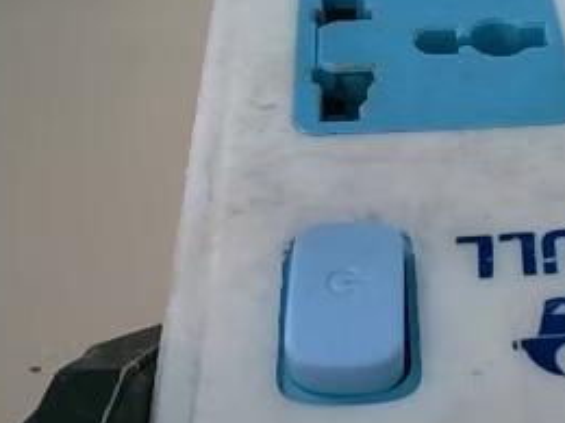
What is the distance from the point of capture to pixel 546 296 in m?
0.08

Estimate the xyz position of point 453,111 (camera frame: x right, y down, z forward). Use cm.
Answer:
(1.9, -1.1, 9.5)

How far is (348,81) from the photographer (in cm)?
10.3

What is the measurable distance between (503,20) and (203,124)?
39mm

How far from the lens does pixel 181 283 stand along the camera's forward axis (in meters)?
0.08

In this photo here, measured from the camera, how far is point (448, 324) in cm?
7.6

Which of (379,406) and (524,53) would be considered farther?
(524,53)

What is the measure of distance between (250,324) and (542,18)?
55mm

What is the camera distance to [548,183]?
8.6 cm

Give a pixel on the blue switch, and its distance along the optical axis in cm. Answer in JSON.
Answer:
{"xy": [344, 315], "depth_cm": 7.5}

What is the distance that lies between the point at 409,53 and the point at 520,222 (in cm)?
2.9

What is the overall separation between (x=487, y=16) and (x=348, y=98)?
20 millimetres

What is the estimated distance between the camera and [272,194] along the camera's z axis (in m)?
0.09

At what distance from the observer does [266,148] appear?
0.311 feet

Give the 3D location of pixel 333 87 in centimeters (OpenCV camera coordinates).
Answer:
(0.6, -1.5, 10.4)

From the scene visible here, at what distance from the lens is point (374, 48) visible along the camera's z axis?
0.340 ft

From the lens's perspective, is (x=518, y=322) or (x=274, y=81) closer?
(x=518, y=322)
